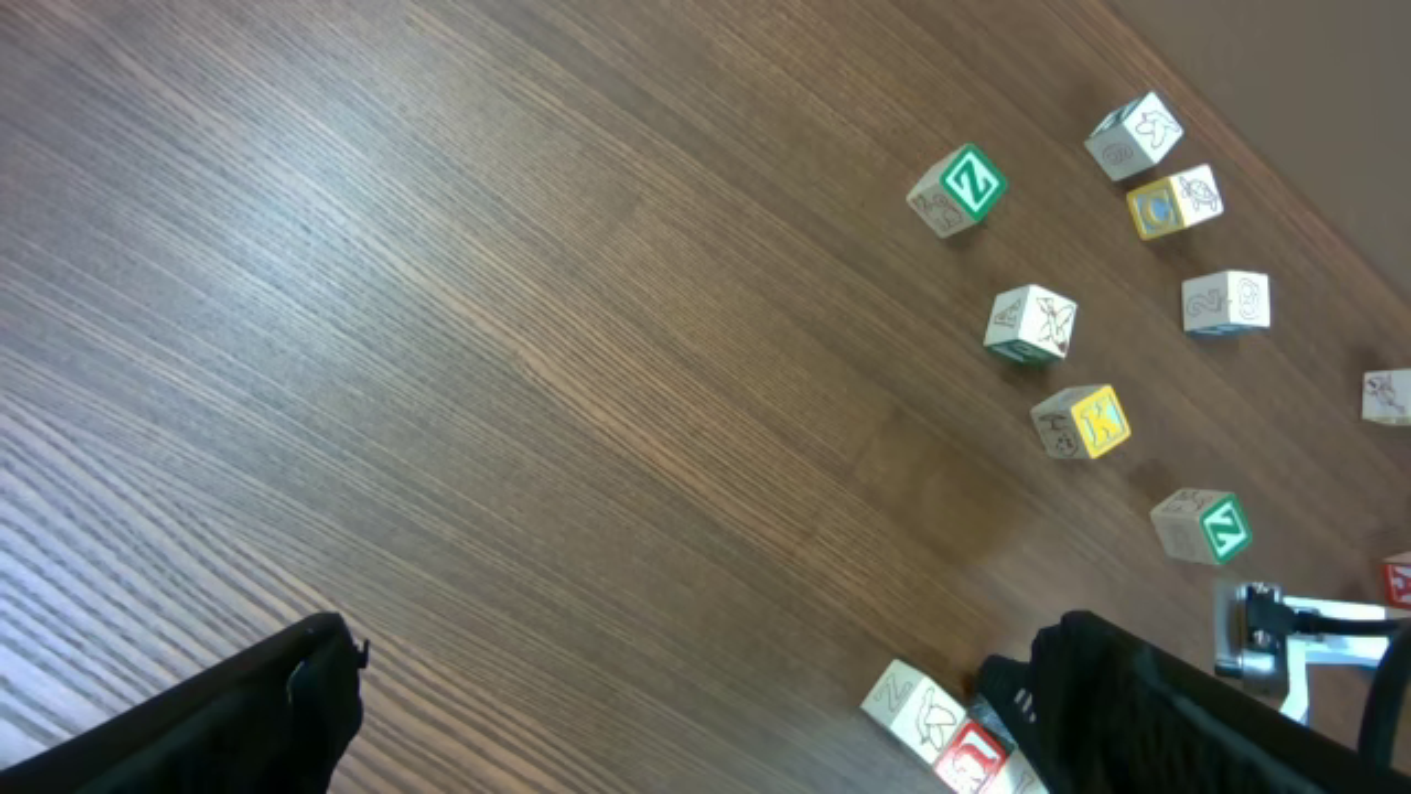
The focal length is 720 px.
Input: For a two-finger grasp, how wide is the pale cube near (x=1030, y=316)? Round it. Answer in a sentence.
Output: Width-wise, the pale cube near (x=1030, y=316) comes in at 0.04 metres.
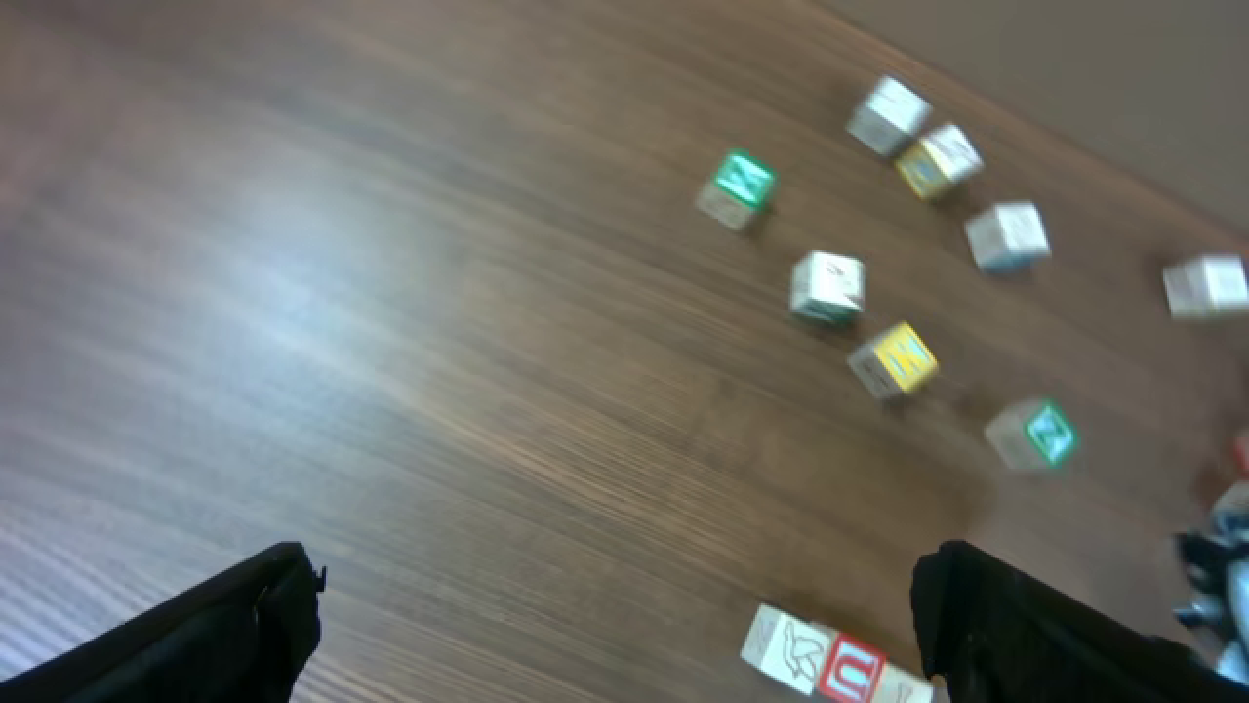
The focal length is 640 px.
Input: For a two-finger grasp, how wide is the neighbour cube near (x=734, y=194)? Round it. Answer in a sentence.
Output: Width-wise, the neighbour cube near (x=734, y=194) comes in at 0.03 metres.
